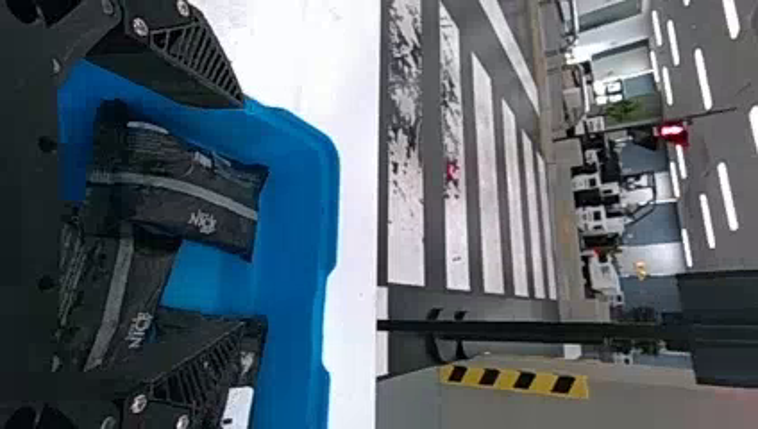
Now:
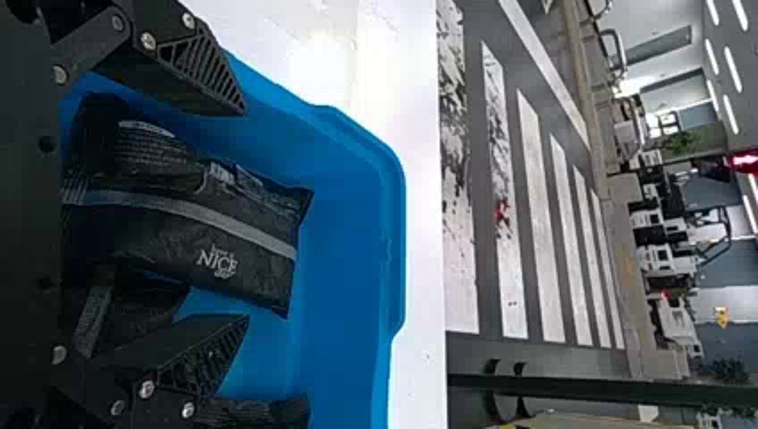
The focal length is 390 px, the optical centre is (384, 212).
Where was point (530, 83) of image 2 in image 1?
[485, 46]
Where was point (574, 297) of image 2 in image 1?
[515, 253]
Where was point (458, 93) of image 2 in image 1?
[413, 55]
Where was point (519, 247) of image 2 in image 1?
[465, 207]
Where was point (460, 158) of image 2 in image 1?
[412, 120]
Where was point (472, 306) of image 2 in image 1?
[419, 261]
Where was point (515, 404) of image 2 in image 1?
[455, 347]
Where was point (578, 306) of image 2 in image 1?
[517, 261]
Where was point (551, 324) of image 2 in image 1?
[492, 277]
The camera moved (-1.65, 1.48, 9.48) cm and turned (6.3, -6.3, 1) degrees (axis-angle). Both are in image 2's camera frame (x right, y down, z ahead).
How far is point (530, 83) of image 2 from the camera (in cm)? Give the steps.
In image 1: (485, 46)
Lens distortion: small
With the camera's turn undone = (485, 46) rotated by (-6.3, 6.3, -1) degrees = (525, 88)
Parallax in x = 525 - 530 = -5 px, too small to triangulate
Depth ≈ 400.1 cm
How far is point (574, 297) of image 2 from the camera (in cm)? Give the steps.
In image 1: (515, 253)
Lens distortion: small
With the camera's turn undone = (515, 253) rotated by (-6.3, 6.3, -1) degrees = (569, 297)
Parallax in x = 569 - 574 = -5 px, too small to triangulate
Depth ≈ 374.3 cm
